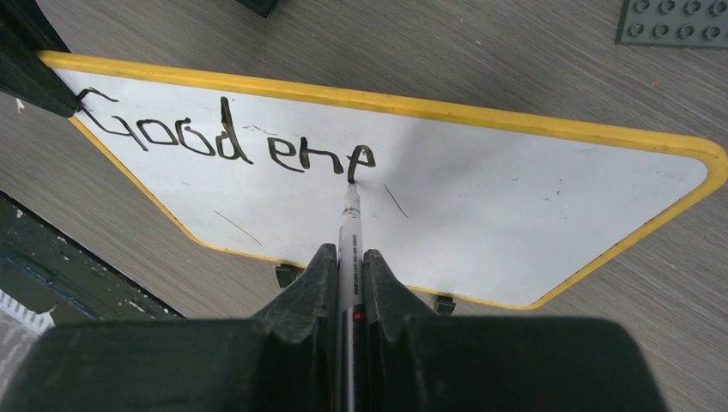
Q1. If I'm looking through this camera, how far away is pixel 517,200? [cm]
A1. 17 centimeters

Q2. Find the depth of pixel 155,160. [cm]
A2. 22 centimeters

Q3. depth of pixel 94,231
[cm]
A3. 39 centimeters

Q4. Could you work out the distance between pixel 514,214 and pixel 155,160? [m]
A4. 0.20 meters

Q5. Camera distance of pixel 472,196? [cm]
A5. 18 centimeters

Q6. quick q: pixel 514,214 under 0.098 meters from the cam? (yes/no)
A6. no

